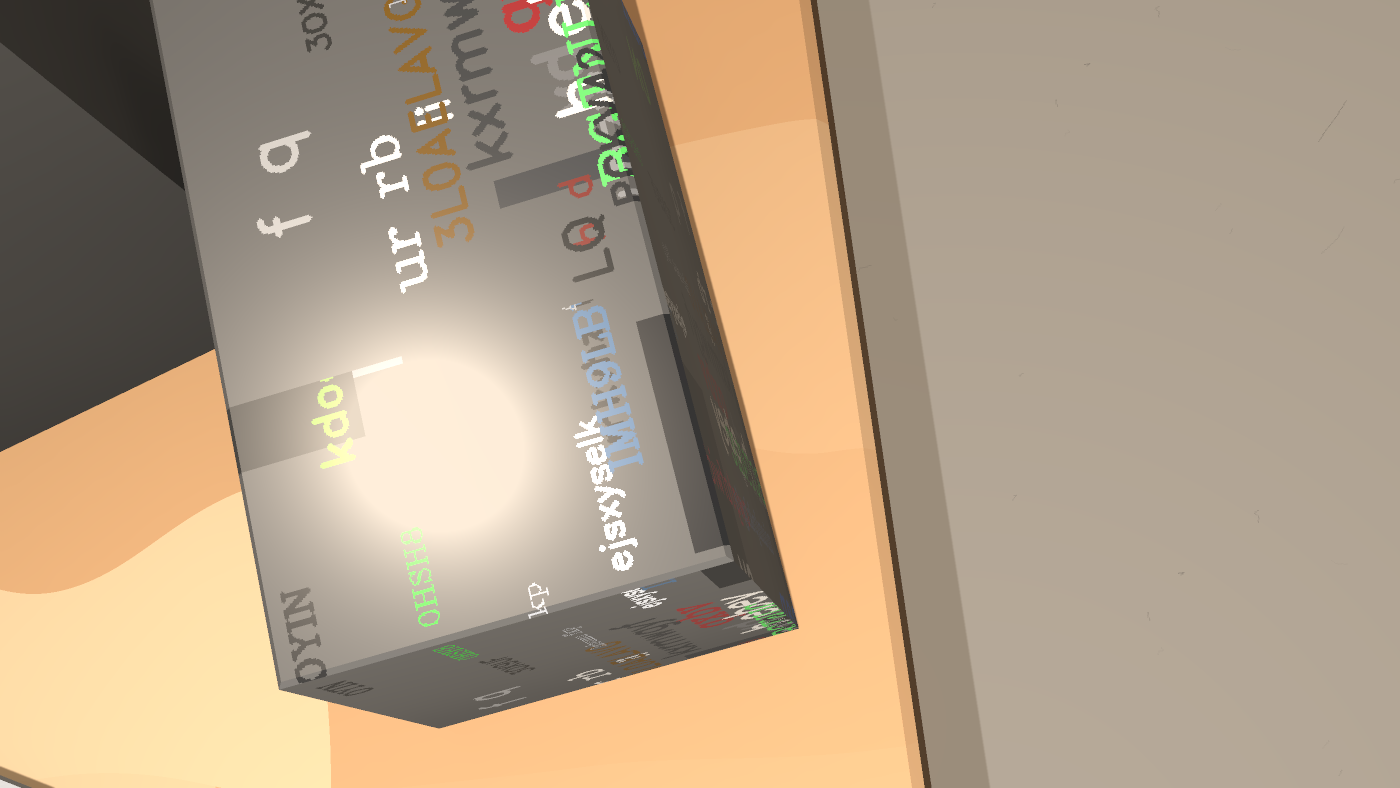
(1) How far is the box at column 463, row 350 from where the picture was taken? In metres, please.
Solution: 0.266 m
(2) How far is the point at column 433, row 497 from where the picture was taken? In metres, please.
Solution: 0.261 m
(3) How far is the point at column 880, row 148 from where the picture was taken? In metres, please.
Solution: 1.330 m
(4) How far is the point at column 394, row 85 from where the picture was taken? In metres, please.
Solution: 0.278 m
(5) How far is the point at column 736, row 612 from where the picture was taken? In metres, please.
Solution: 0.292 m
